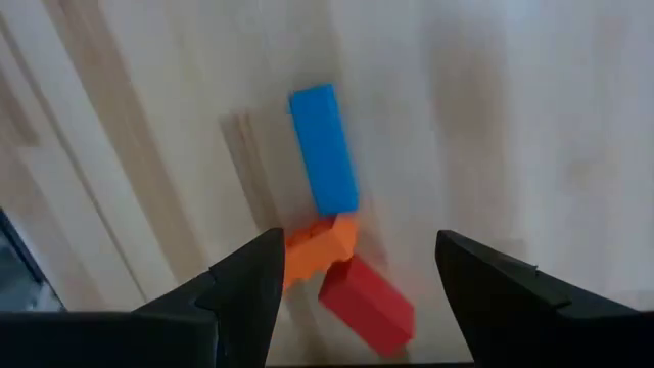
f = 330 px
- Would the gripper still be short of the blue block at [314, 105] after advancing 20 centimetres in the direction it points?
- no
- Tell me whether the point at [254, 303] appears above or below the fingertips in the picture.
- below
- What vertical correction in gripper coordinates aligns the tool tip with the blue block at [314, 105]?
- 3.4 centimetres up
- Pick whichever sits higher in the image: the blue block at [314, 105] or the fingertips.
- the blue block at [314, 105]
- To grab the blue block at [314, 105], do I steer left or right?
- left
